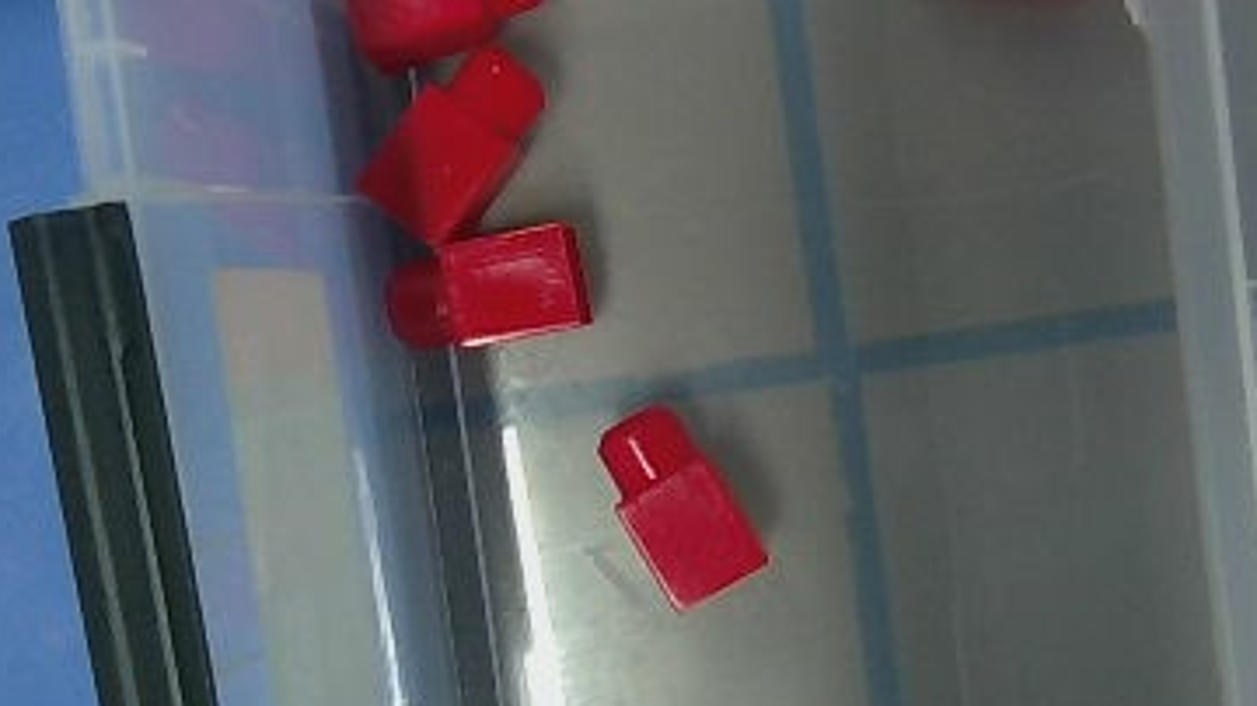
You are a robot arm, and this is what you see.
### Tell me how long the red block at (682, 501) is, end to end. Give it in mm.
Around 57 millimeters, longest side.

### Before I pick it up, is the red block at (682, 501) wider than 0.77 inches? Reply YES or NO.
YES.

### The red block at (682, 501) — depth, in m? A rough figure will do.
Roughly 0.47 meters from the viewpoint.

